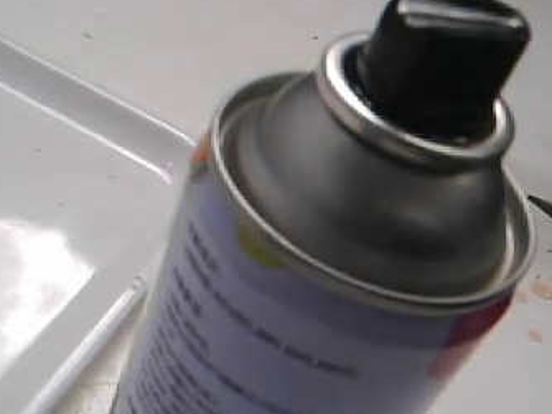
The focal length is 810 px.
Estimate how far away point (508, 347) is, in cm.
30.9
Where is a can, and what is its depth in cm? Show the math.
Location: (308, 383)
Edges: (169, 241), (448, 380)
Size in pixels = sqrt((448 - 169)**2 + (380 - 241)**2) = 312 px
Actual size ~ 5.1 cm
Depth = focal length * actual size / size in pixels = 810 * 5.1 / 312 = 13.2 cm
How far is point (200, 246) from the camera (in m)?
0.126
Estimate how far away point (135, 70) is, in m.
0.356
